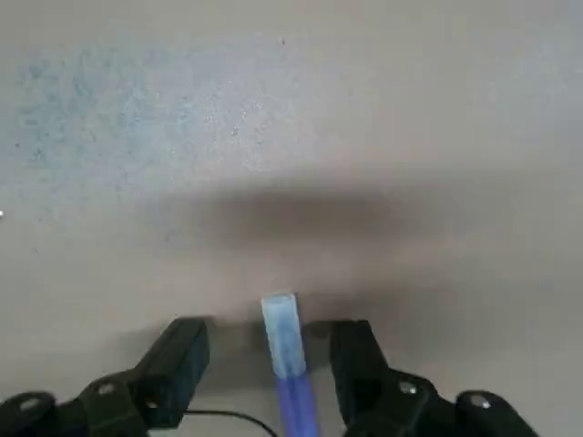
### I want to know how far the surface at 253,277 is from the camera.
The camera is 6.3 in from the surface at 253,277.

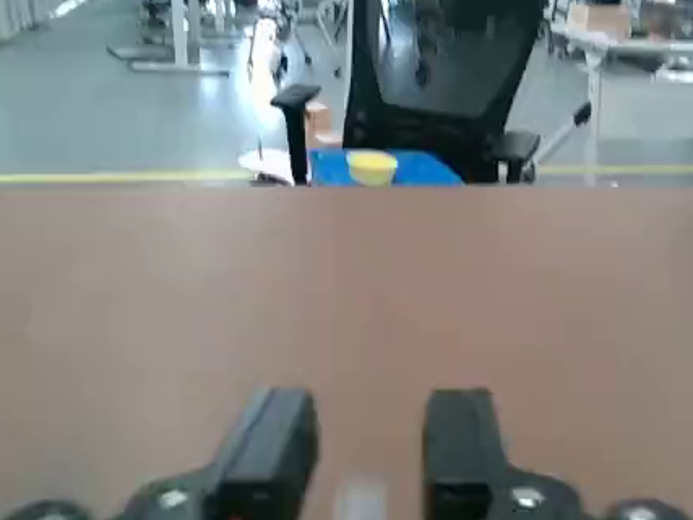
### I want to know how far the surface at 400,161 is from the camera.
The camera is 62.7 in from the surface at 400,161.

